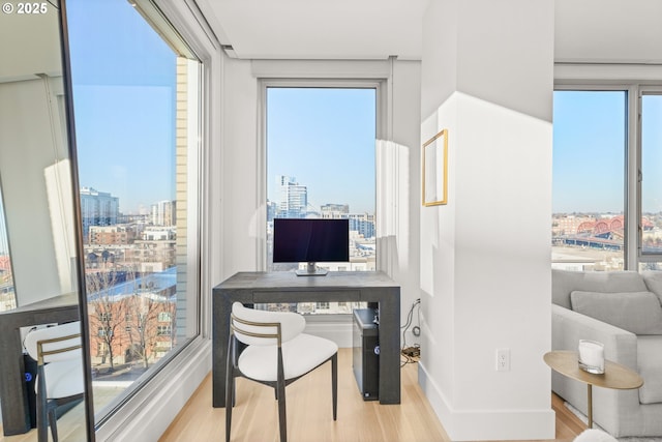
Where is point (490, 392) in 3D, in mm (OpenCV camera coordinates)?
(878, 944, 1968)

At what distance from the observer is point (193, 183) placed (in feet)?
9.16

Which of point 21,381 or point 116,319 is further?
point 116,319

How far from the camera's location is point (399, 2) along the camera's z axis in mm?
2375

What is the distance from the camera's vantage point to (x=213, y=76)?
118 inches

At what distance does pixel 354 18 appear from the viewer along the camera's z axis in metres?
2.55

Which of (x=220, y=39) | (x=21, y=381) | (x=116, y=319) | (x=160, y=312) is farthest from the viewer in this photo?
(x=220, y=39)

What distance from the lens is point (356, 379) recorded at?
2.66 m

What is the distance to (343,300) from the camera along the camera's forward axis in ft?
7.78

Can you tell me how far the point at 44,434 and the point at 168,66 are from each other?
2.11 m

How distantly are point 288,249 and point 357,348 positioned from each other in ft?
2.96

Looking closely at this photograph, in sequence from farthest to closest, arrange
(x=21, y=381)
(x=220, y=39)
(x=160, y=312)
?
(x=220, y=39), (x=160, y=312), (x=21, y=381)

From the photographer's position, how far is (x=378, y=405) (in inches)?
91.9

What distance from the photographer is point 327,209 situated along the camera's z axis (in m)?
3.44

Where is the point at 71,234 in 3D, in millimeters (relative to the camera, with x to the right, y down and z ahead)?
(-941, 49, 1301)

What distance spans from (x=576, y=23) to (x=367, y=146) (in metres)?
1.82

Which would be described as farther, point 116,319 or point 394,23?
point 394,23

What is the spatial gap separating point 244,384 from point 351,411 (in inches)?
33.4

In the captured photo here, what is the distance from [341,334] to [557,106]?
2972 mm

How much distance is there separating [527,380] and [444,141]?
1.41 m

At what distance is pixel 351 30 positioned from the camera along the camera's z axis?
2730mm

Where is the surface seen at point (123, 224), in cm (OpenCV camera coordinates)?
(-105, 2, 181)

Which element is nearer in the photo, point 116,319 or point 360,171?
point 116,319
